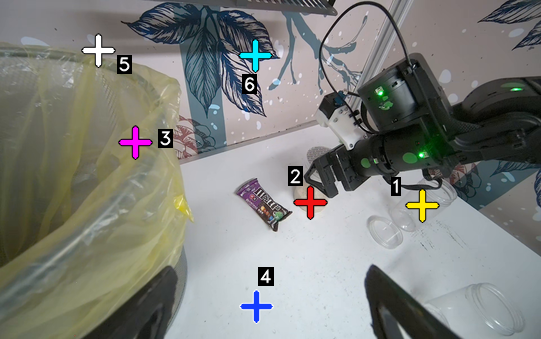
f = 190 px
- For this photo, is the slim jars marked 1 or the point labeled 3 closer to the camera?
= point labeled 3
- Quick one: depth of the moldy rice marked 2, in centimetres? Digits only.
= 41.6
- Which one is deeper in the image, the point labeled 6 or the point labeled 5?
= point labeled 6
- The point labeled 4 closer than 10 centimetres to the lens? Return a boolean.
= false
